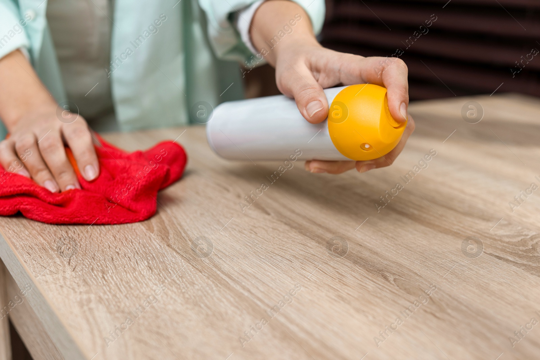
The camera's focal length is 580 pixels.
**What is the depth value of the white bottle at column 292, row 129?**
About 48.0 cm

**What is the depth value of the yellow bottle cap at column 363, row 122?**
About 42.2 cm

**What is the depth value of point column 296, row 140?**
About 47.9 cm

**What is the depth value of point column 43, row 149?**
About 49.7 cm

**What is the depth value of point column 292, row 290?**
About 38.8 cm

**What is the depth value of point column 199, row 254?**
About 42.8 cm

